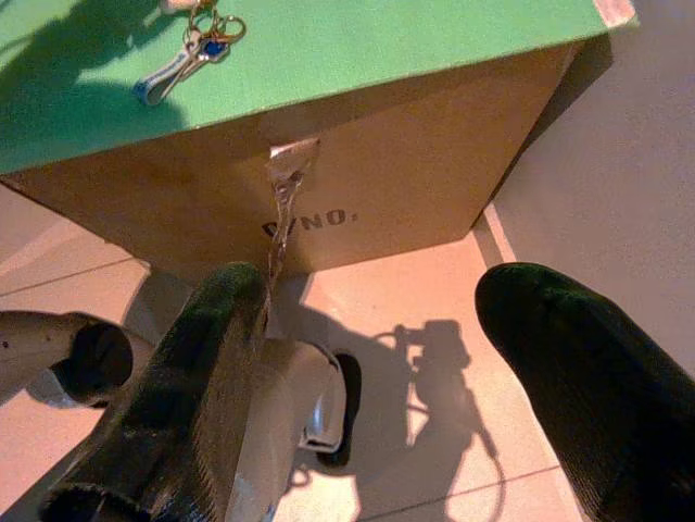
From where the camera stands, is the keys at column 190, row 54 or the spot at column 543, row 464 closer? -> keys at column 190, row 54
Check whether the distance from the camera to the cardboard box at column 358, row 197 is below 30 in. -> Yes
what's the gap in depth from the spot at column 556, row 285 to the spot at column 68, row 286
Give it in inches. Just the number. -> 27.7
I need to know which of the spot at column 186, row 196 and the spot at column 292, row 121 is farther from the camera. -> spot at column 186, row 196
So how far away from us is the spot at column 78, row 47 in this picture, in inches? Just the number. -> 13.5
Does the spot at column 162, row 30 lie beyond 20 in of the camera? -> No
How far does the spot at column 68, row 286 sit from the keys at column 190, row 54, in inches? Just the number. -> 24.7
